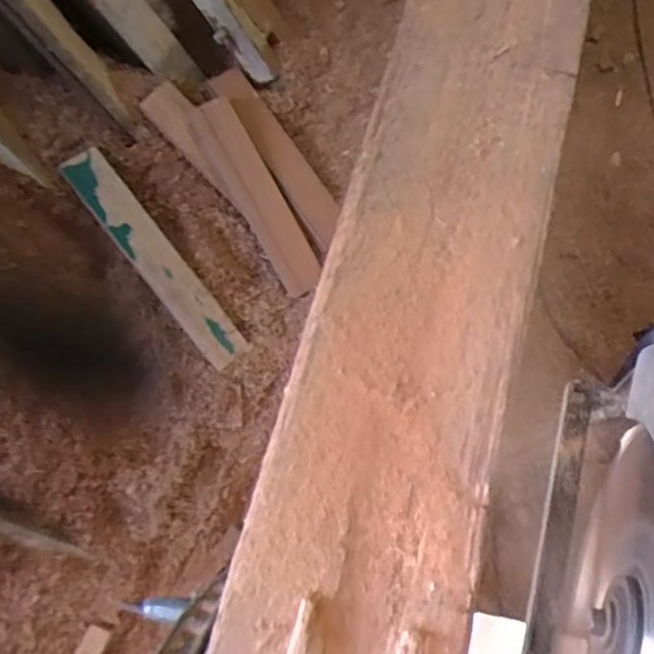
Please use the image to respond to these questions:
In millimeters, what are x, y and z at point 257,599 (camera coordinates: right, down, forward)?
(-56, 221, 534)

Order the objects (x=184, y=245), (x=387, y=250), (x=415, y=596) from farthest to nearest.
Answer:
(x=184, y=245)
(x=387, y=250)
(x=415, y=596)

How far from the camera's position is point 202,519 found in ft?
3.739

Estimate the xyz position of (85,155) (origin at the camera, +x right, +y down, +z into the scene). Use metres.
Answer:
(-0.418, -0.296, 1.140)

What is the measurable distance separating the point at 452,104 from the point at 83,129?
717 mm

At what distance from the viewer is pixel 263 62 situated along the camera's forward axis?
48.42 inches

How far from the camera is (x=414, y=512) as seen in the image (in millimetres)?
552

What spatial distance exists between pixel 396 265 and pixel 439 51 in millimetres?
269

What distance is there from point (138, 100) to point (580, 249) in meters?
0.901

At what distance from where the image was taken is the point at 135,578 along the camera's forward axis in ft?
3.563

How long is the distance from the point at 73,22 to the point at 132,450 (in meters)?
0.735

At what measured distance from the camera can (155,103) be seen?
3.804 feet

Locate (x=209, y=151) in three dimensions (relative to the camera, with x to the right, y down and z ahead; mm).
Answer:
(-211, -315, 1184)

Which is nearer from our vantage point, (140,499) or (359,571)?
(359,571)

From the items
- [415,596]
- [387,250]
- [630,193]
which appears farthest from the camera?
[630,193]

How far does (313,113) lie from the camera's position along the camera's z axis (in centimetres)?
125.8

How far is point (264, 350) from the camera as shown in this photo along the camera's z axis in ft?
3.857

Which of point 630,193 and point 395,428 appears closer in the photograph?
point 395,428

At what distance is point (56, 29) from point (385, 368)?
0.836 metres

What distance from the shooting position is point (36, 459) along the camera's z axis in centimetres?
101.2

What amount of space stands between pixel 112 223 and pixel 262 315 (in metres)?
0.305

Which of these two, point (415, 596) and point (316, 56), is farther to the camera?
point (316, 56)

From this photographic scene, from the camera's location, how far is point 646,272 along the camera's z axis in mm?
1318
